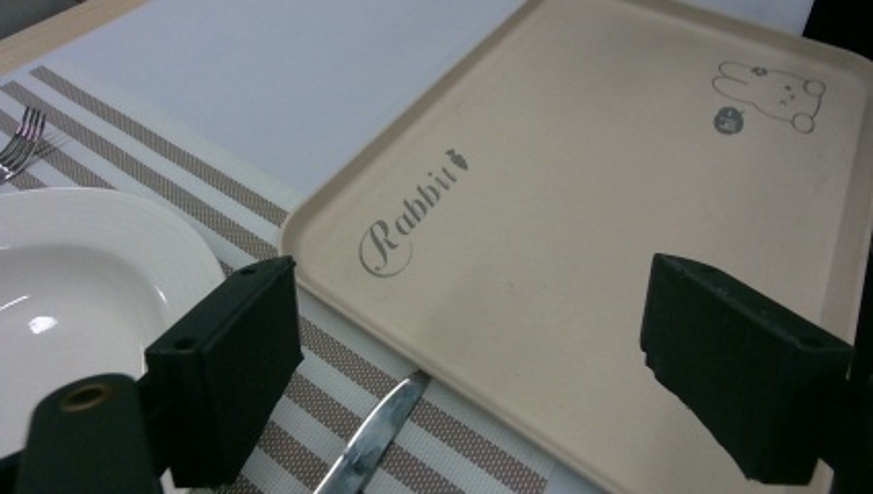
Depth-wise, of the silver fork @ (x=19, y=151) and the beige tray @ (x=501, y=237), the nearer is the beige tray.
